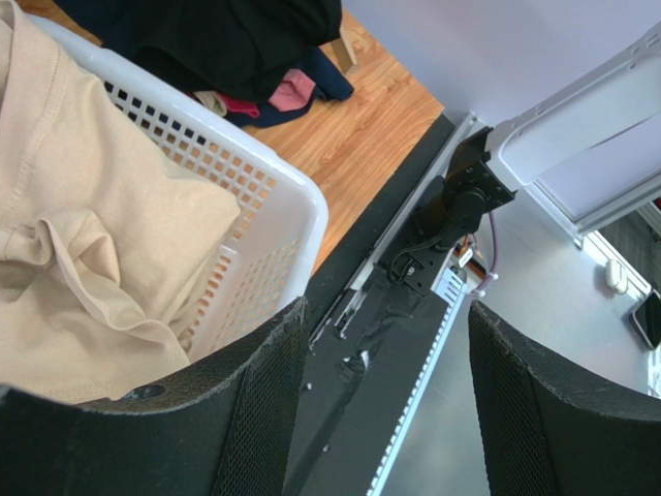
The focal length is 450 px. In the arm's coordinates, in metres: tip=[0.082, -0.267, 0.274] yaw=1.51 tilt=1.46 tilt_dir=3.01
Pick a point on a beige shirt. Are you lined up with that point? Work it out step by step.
Beige shirt: at (86, 226)
Spot straight below the gripper: (200, 430)
Offset right in the image ≈ -0.111 m
Offset up in the image ≈ 0.093 m
Image right, in the arm's axes = (cos(yaw), sin(yaw)) = (cos(1.51), sin(1.51)) = (0.061, 0.998)
Image up, in the arm's axes = (-sin(yaw), cos(yaw)) = (-0.998, 0.061)
Move = offset right × image right + offset up × image up = -0.111 × (0.061, 0.998) + 0.093 × (-0.998, 0.061) = (-0.100, -0.105) m
Goal = tip + move = (0.082, -0.267) + (-0.100, -0.105) = (-0.018, -0.372) m
Length of the move = √((-0.100)² + (-0.105)²) = 0.145 m
Lined up (within 0.02 m)? 0.145 ≥ 0.02, so no
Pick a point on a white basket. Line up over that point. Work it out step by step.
White basket: at (273, 243)
Spot straight below the gripper: (200, 430)
Offset right in the image ≈ 0.016 m
Offset up in the image ≈ 0.149 m
Image right, in the arm's axes = (cos(yaw), sin(yaw)) = (cos(1.51), sin(1.51)) = (0.061, 0.998)
Image up, in the arm's axes = (-sin(yaw), cos(yaw)) = (-0.998, 0.061)
Move = offset right × image right + offset up × image up = 0.016 × (0.061, 0.998) + 0.149 × (-0.998, 0.061) = (-0.148, 0.025) m
Goal = tip + move = (0.082, -0.267) + (-0.148, 0.025) = (-0.066, -0.242) m
Length of the move = √((-0.148)² + 0.025²) = 0.150 m
Lined up already (within 0.02 m)? 0.150 ≥ 0.02, so no
